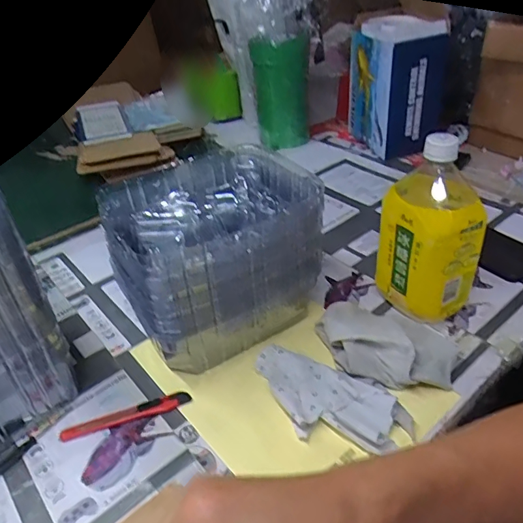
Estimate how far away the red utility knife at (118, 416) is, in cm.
45.7
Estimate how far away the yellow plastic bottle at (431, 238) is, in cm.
50.9
